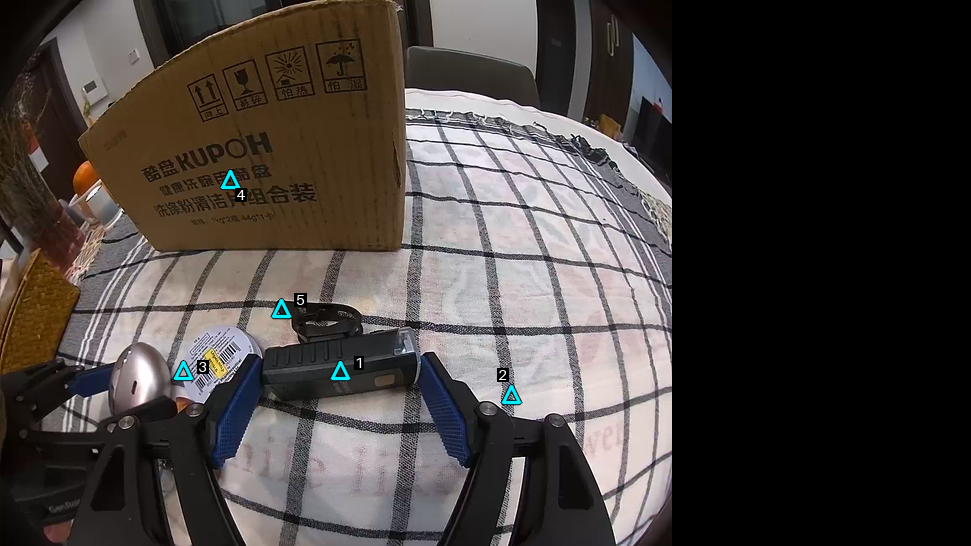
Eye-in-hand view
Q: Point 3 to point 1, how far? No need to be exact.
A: 4in
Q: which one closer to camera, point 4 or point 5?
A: Point 4
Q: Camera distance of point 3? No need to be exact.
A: 5in
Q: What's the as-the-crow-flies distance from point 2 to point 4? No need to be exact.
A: 8in
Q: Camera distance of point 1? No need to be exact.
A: 4in
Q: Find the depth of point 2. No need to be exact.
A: 4in
